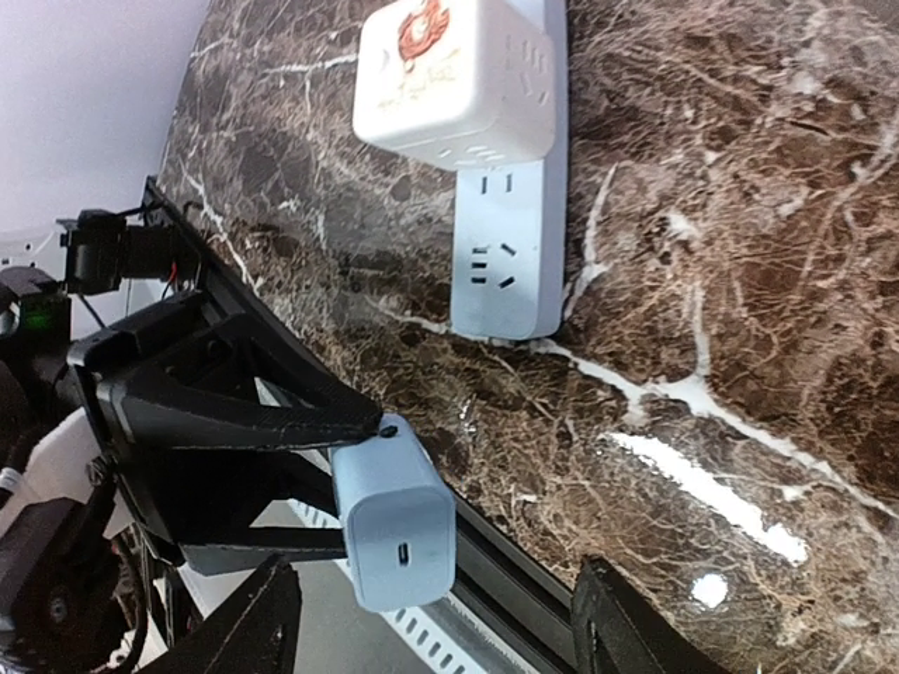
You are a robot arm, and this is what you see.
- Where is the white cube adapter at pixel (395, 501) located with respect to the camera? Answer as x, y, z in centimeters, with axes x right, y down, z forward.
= (-1.0, 3.8, 10.6)
